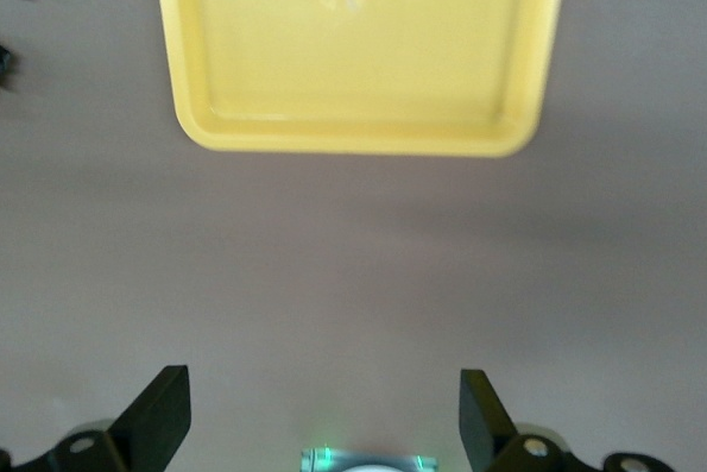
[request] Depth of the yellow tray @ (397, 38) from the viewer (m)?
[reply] Roughly 0.420 m from the viewpoint.
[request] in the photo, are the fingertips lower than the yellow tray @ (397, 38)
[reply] Yes.
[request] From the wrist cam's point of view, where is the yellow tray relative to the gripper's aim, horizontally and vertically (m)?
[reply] I'd say 0.048 m to the right and 0.185 m up.
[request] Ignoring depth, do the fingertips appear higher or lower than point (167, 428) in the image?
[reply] The fingertips are higher in the image.
